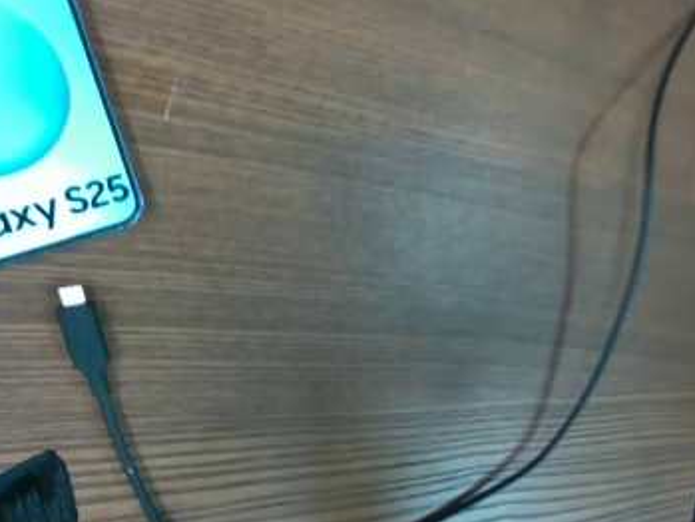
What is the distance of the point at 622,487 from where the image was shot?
384 millimetres

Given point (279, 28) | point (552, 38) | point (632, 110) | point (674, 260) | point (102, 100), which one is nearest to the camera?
point (102, 100)

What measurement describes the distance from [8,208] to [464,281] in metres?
0.184

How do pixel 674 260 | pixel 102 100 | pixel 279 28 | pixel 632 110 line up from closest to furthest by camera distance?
pixel 102 100 → pixel 279 28 → pixel 632 110 → pixel 674 260

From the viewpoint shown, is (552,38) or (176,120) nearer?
(176,120)

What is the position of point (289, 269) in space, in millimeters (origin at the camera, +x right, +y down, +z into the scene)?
(-22, 4, 257)

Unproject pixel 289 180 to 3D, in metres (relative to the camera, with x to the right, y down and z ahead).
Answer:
(-0.021, -0.031, 0.248)

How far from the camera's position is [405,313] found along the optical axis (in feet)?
0.935

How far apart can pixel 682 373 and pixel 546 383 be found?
0.115 metres

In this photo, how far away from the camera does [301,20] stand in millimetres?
236

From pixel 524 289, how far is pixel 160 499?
187mm

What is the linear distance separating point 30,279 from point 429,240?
0.504 ft

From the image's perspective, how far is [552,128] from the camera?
11.74 inches

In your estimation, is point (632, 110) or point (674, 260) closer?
point (632, 110)

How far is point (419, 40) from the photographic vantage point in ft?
0.848

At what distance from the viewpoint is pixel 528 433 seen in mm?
336

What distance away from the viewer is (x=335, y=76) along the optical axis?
0.247 meters

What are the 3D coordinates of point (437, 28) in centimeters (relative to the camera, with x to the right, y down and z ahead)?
(3.7, -9.4, 26.1)

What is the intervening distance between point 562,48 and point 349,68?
0.109 meters

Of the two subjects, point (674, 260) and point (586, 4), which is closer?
point (586, 4)

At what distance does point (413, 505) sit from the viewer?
31.3 centimetres

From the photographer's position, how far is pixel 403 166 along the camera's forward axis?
268mm

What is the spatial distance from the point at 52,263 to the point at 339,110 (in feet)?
0.377
